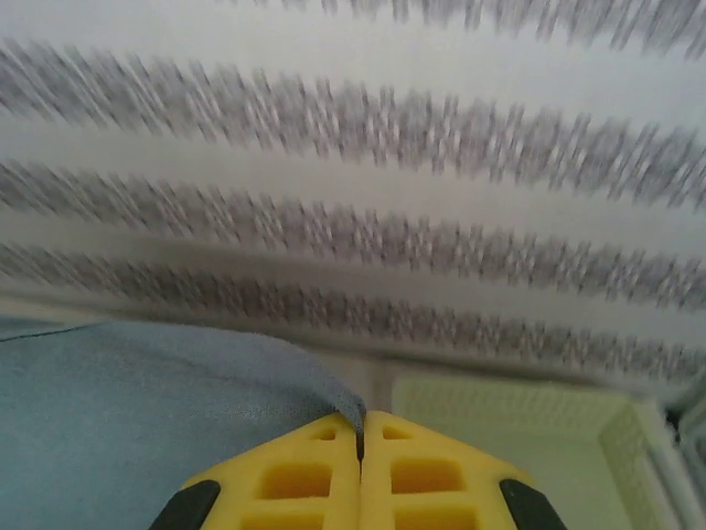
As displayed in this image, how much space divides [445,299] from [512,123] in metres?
0.235

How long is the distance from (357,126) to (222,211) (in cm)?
19.5

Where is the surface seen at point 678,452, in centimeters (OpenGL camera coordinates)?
(44.1, -24.7, -58.2)

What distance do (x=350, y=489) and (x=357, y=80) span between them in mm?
389

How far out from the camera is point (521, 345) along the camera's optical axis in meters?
0.592

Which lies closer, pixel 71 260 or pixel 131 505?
pixel 131 505

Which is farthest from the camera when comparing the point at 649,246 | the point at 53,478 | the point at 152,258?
the point at 152,258

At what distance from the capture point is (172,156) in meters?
0.471

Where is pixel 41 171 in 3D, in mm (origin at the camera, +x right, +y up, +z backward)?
(-368, 116, -507)

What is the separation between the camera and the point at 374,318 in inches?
23.48

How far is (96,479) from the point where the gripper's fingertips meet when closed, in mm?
122

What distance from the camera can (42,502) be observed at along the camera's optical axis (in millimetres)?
152

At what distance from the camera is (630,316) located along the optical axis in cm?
53.1

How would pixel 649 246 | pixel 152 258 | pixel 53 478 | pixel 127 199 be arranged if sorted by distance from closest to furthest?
pixel 53 478 < pixel 649 246 < pixel 127 199 < pixel 152 258

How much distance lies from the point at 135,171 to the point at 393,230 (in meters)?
0.301

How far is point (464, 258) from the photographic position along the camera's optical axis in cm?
50.9

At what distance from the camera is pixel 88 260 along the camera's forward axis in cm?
59.5

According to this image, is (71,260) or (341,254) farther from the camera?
(71,260)

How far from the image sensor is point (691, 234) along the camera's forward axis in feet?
1.470

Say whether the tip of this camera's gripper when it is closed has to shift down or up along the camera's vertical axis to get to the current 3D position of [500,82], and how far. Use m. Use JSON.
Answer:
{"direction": "up", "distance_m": 0.200}

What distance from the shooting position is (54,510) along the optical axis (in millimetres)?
153

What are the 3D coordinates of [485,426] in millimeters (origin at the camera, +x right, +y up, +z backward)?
(172, -203, -559)

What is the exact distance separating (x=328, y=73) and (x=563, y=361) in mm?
487

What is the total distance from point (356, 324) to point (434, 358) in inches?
5.02

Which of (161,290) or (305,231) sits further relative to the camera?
(161,290)

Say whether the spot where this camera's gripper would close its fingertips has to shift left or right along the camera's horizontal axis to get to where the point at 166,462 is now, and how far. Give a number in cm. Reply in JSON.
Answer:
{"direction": "left", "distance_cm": 7.0}

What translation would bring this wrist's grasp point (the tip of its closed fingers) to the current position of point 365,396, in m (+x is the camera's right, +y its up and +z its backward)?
(0.016, -0.136, -0.493)
